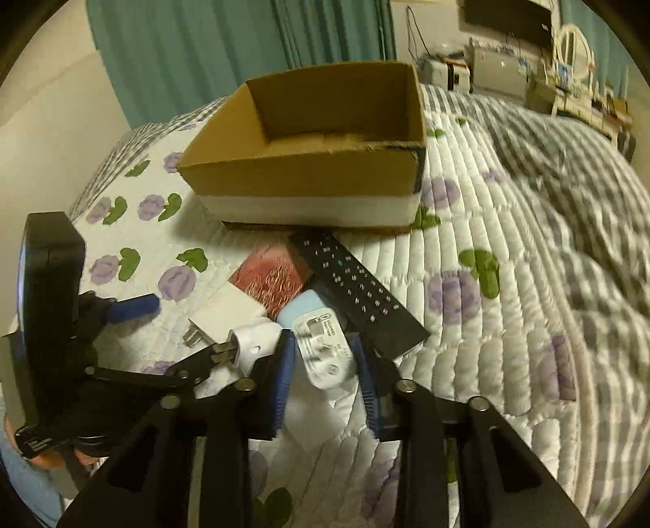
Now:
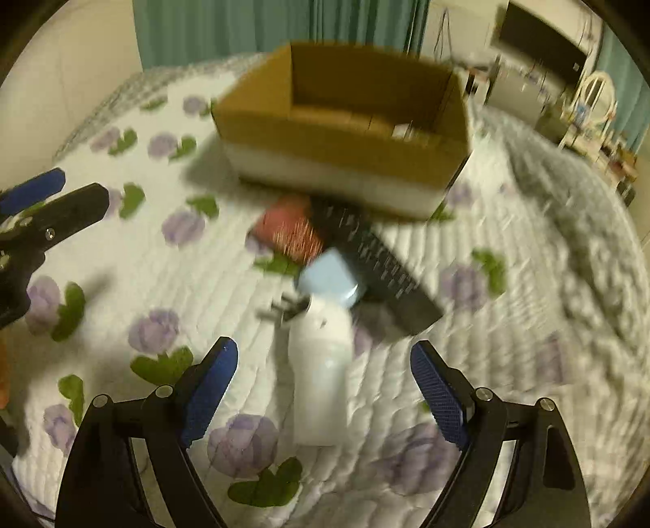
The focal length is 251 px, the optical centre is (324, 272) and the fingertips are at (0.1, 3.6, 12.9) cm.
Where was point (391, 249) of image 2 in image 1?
[373, 270]
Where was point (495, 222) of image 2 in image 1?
[483, 215]
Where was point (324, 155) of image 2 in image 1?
[290, 186]
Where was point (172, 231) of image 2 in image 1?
[168, 287]
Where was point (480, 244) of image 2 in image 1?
[469, 243]
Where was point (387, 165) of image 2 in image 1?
[352, 180]
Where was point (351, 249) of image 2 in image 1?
[330, 278]
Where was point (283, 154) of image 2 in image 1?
[252, 195]
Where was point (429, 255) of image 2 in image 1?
[414, 267]
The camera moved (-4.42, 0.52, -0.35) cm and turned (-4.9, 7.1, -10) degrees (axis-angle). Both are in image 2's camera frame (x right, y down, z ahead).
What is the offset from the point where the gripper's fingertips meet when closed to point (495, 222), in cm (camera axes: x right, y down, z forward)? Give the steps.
In image 1: (483, 215)
Lens distortion: too large to triangulate
Depth by eye ≈ 20.9 cm
Right of the camera ≈ 17.4 cm
Down from the camera ≈ -5.1 cm
Offset = (right, down, depth) - fingertips = (17.4, -5.1, 20.9) - (0.1, 3.6, 12.9) = (17.3, -8.7, 8.0) cm
Is that point where the fingertips would close? no
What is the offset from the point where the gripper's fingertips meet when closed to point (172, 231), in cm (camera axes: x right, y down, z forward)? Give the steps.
In image 1: (168, 287)
Lens distortion: too large to triangulate
Depth by eye ≈ 21.0 cm
Right of the camera ≈ -14.8 cm
Down from the camera ≈ -4.0 cm
Offset = (right, down, depth) - fingertips = (-14.8, -4.0, 21.0) - (0.1, 3.6, 12.9) = (-14.9, -7.6, 8.1) cm
Is that point where the fingertips would close? no
